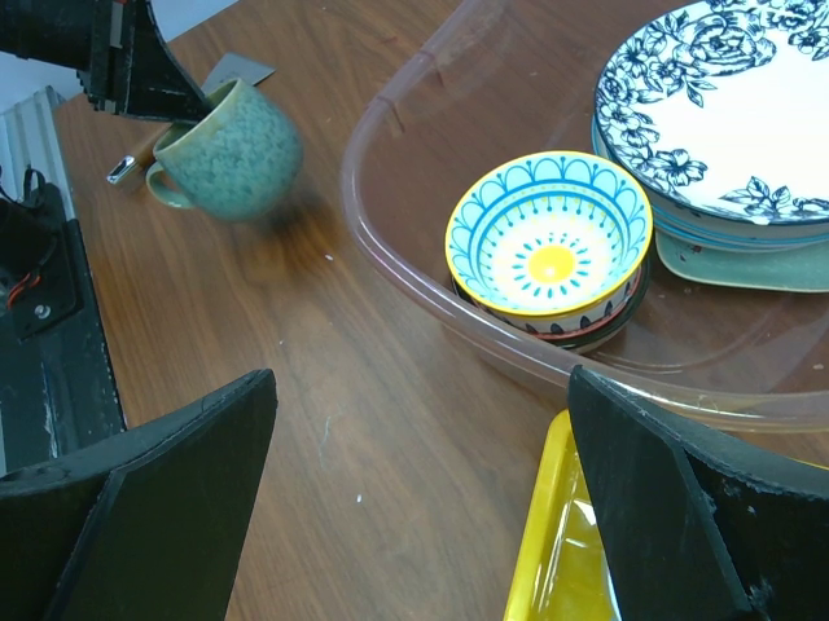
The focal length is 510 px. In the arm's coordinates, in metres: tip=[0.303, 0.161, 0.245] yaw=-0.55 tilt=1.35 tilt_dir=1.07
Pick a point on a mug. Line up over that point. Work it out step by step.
Mug: pixel (231, 164)
Spot straight below the gripper: (494, 491)
Offset right in the picture ≈ -0.176 m
Offset up in the picture ≈ 0.226 m
Picture right, in the arm's axes = (cos(yaw), sin(yaw)) = (cos(-0.55), sin(-0.55)) = (0.853, -0.523)
Picture up, in the arm's axes = (-sin(yaw), cos(yaw)) = (0.523, 0.853)
Move = offset right × picture right + offset up × picture up = -0.176 × (0.853, -0.523) + 0.226 × (0.523, 0.853) = (-0.032, 0.285) m
New position = tip + move = (0.303, 0.161) + (-0.032, 0.285) = (0.271, 0.446) m
Distance to move = √((-0.032)² + 0.285²) = 0.287 m
Lined up before the move (within 0.02 m)? 0.287 ≥ 0.02, so no
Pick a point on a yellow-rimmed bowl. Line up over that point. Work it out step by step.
Yellow-rimmed bowl: pixel (551, 233)
Spot straight below the gripper: (494, 491)
Offset right in the picture ≈ 0.055 m
Offset up in the picture ≈ 0.161 m
Picture right, in the arm's axes = (cos(yaw), sin(yaw)) = (cos(-0.55), sin(-0.55)) = (0.853, -0.523)
Picture up, in the arm's axes = (-sin(yaw), cos(yaw)) = (0.523, 0.853)
Move = offset right × picture right + offset up × picture up = 0.055 × (0.853, -0.523) + 0.161 × (0.523, 0.853) = (0.131, 0.109) m
New position = tip + move = (0.303, 0.161) + (0.131, 0.109) = (0.434, 0.270) m
Distance to move = √(0.131² + 0.109²) = 0.170 m
Lined up before the move (within 0.02 m)? 0.170 ≥ 0.02, so no
